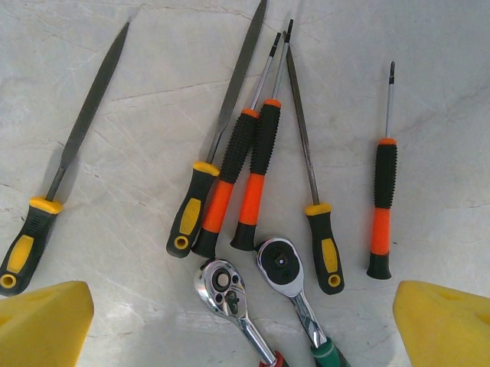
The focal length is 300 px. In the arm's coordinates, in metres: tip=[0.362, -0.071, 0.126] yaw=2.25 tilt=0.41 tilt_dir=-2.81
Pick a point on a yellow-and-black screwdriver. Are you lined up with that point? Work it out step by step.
Yellow-and-black screwdriver: at (329, 274)
Going straight down, the gripper lands at: (219, 231)
Offset right in the image: about 0.071 m
Offset up in the image: about -0.030 m
Image right, in the arm's axes = (cos(yaw), sin(yaw)) = (cos(2.25), sin(2.25)) = (-0.628, 0.778)
Image up, in the arm's axes = (-sin(yaw), cos(yaw)) = (-0.778, -0.628)
Move = offset right * image right + offset up * image up = 0.071 * (-0.628, 0.778) + (-0.030) * (-0.778, -0.628) = (-0.021, 0.074) m
New position = tip + move = (0.362, -0.071) + (-0.021, 0.074) = (0.341, 0.003) m
Distance to move = sqrt((-0.021)^2 + 0.074^2) = 0.077 m
Lined up (within 0.02 m)? 0.077 >= 0.02, so no
